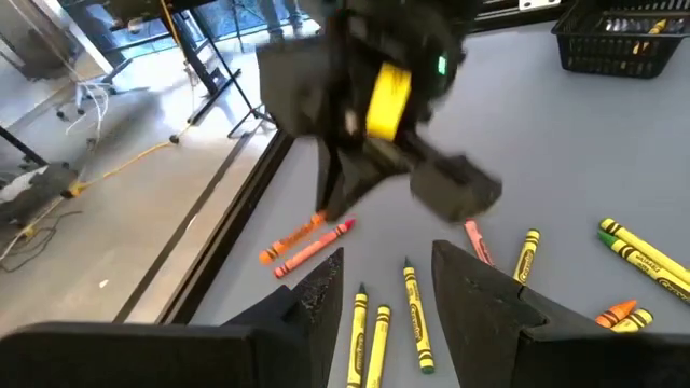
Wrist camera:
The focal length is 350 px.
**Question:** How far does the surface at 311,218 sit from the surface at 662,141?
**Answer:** Approximately 0.32 metres

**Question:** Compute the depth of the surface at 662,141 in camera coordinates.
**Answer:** Approximately 0.30 metres

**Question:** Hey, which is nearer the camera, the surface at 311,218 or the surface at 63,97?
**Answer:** The surface at 311,218

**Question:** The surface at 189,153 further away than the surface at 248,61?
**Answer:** No

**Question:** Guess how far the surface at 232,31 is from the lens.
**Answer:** Approximately 3.43 metres

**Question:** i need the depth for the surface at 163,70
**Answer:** Approximately 3.52 metres

